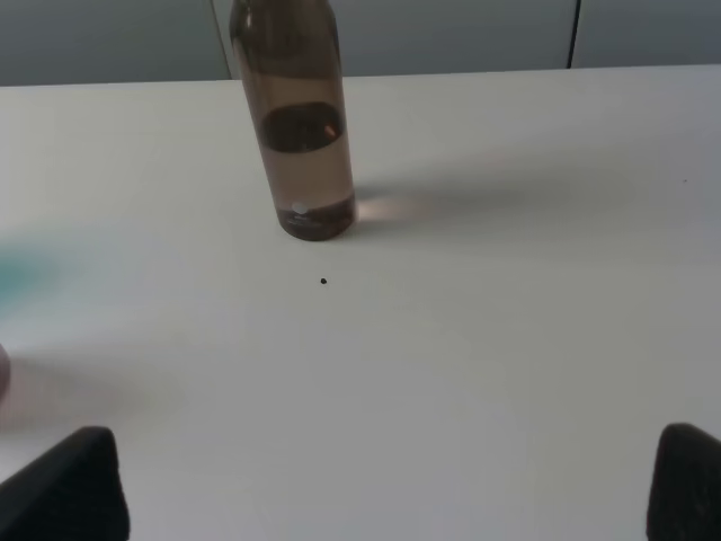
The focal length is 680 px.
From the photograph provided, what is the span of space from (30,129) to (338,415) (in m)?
0.46

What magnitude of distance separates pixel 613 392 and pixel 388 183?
0.26m

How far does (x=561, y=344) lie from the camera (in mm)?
453

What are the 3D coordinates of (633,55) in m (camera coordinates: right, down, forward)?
(0.310, -0.248, 0.795)

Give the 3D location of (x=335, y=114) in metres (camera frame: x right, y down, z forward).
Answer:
(-0.019, -0.108, 0.469)

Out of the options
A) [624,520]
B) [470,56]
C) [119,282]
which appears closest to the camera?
[624,520]

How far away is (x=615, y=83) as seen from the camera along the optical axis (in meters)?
0.67

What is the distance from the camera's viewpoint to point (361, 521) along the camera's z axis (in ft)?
1.25

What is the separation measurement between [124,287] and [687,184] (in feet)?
1.48

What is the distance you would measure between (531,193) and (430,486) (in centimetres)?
27.2

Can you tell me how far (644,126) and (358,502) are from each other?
431 mm

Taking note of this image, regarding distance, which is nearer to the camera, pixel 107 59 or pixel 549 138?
pixel 549 138

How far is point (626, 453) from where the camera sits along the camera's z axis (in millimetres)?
398

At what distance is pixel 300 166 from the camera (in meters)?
0.48

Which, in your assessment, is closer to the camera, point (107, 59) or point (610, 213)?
point (610, 213)

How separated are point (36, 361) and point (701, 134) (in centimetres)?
56.5

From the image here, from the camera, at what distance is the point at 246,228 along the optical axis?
1.819 feet

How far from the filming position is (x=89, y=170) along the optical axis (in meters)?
0.62

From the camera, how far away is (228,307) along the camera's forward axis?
0.49 m

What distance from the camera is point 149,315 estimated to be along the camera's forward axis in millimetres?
495

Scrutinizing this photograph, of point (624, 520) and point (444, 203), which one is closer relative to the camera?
point (624, 520)

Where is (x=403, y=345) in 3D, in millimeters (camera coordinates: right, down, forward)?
(27, 49, 461)

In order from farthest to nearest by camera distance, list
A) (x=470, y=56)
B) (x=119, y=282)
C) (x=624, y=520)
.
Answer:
(x=470, y=56) > (x=119, y=282) > (x=624, y=520)
